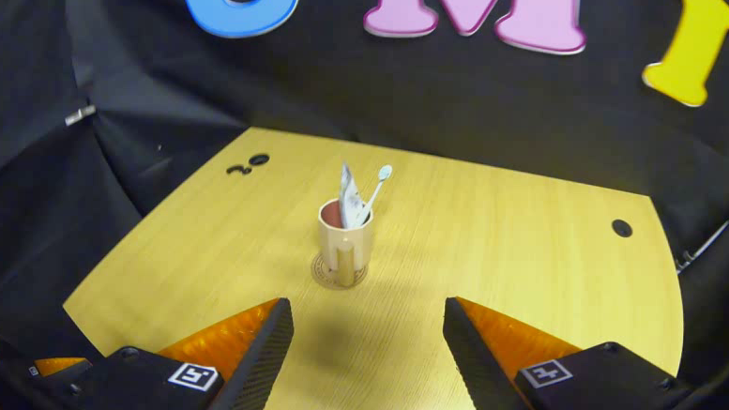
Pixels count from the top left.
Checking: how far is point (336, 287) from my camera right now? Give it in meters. 0.444 meters.
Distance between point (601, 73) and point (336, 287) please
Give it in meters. 0.594 meters.
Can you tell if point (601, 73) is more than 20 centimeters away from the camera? Yes.
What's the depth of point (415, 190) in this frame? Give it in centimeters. 60.0 centimeters.
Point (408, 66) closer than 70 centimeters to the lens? Yes.
